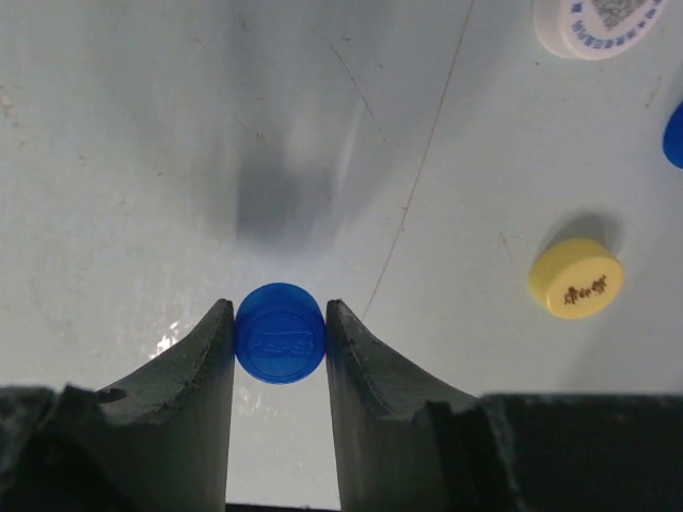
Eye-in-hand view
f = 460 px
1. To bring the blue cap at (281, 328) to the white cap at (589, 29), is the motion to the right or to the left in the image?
right
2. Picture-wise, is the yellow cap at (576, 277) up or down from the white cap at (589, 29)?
down
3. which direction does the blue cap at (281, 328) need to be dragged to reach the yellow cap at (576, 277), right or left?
right
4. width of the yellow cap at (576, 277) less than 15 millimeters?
nope
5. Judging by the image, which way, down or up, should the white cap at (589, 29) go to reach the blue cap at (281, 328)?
down
